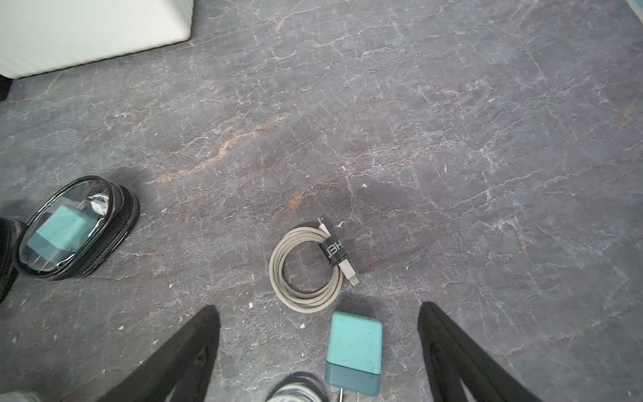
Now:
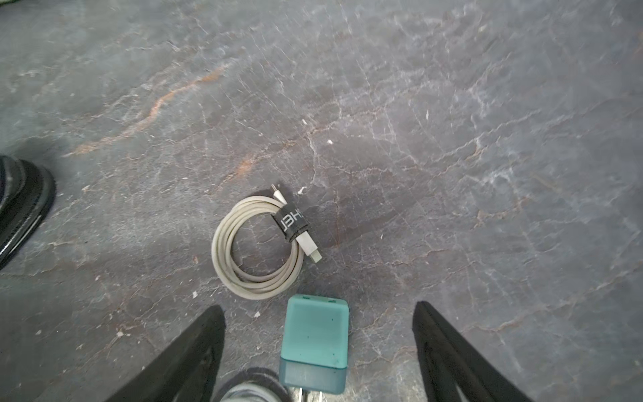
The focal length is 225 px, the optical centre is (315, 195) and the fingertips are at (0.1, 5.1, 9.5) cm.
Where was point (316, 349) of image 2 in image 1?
[356, 356]
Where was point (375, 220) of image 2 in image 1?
[402, 253]
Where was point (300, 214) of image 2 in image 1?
[341, 244]
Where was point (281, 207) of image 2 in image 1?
[326, 238]
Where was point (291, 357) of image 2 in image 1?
[336, 362]
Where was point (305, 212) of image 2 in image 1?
[343, 242]
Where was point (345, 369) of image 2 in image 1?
[379, 375]
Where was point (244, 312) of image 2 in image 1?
[291, 323]
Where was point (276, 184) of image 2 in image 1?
[320, 218]
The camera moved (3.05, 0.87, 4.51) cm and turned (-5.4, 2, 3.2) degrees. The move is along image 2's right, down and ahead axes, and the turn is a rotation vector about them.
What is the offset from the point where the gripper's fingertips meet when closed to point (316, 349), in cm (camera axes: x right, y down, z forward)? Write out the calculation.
Same point in image 1: (356, 356)
Lens distortion: small
With the camera's turn undone = (356, 356) rotated by (5.4, -2, -3.2) degrees = (354, 323)
Parallax in x = 354 − 316 = 38 px
Pixels from centre = 354 − 315 = 39 px
Depth = (focal length × move right − pixels from centre × move ahead) / parallax = (225 × 3.05 − 39 × 4.51) / 38 = (686.25 − 175.89) / 38 = 510.36 / 38 = 13.4 cm
Right of the camera ≈ 0.0 cm
Down from the camera ≈ 8.6 cm
From the fingertips = (right, down, depth) − fingertips = (0.0, 8.6, 13.4) − (0.1, 5.1, 9.5) = (-0.1, 3.5, 3.9) cm
Would closing now pinch that exact spot? no
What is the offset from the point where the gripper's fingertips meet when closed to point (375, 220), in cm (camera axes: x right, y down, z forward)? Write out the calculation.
Same point in image 1: (402, 253)
Lens distortion: small
With the camera's turn undone = (402, 253) rotated by (5.4, -2, -3.2) degrees = (394, 226)
Parallax in x = 394 − 375 = 19 px
Pixels from centre = 394 − 315 = 79 px
Depth = (focal length × move right − pixels from centre × move ahead) / parallax = (225 × 3.05 − 79 × 4.51) / 19 = (686.25 − 356.29) / 19 = 329.96 / 19 = 17.4 cm
Right of the camera = (x − centre x) × depth / focal length = (375 − 315) × 17.4 / 225 = 4.6 cm
Down from the camera = (y − centre y) × depth / focal length = (220 − 195) × 17.4 / 225 = 1.9 cm
From the fingertips = (right, down, depth) − fingertips = (4.6, 1.9, 17.4) − (0.1, 5.1, 9.5) = (4.5, -3.2, 7.9) cm
Would closing now pinch that exact spot? no
